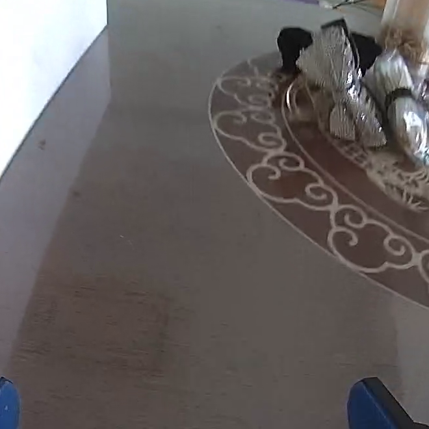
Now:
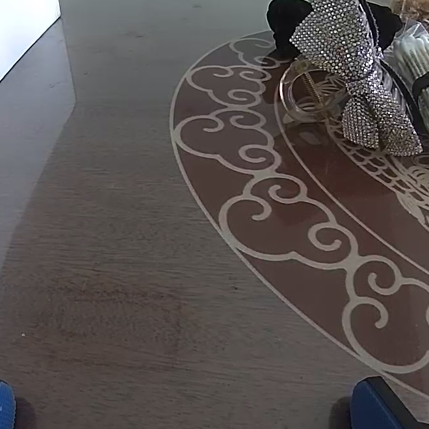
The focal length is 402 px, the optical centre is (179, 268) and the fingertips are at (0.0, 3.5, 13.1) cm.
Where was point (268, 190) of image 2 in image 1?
[278, 161]
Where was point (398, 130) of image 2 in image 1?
[369, 128]
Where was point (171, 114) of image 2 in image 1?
[209, 109]
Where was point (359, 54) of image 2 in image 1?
[343, 74]
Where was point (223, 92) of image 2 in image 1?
[245, 97]
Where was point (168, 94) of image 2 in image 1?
[205, 95]
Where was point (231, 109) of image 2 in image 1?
[251, 109]
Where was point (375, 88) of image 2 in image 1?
[353, 98]
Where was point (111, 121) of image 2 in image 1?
[164, 112]
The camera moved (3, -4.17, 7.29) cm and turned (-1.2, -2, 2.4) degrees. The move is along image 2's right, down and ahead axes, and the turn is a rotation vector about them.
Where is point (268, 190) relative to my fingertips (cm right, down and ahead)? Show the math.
In image 1: (278, 161)
Lens distortion: too large to triangulate
Depth by eye ≈ 16.6 cm
Right of the camera = (x - centre x) × depth / focal length = (268 - 179) × 16.6 / 402 = 3.7 cm
Down from the camera = (y - centre y) × depth / focal length = (190 - 268) × 16.6 / 402 = -3.2 cm
Offset = (right, down, depth) - fingertips = (3.7, -3.2, 16.6) - (0.0, 3.5, 13.1) = (3.7, -6.7, 3.5) cm
Between the fingers? no
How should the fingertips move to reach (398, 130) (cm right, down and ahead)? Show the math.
In image 1: (369, 128)
Lens distortion: too large to triangulate
Depth by eye ≈ 16.3 cm
Right of the camera ≈ 10.5 cm
Down from the camera ≈ -6.6 cm
Offset = (right, down, depth) - fingertips = (10.5, -6.6, 16.3) - (0.0, 3.5, 13.1) = (10.5, -10.1, 3.2) cm
Between the fingers? no
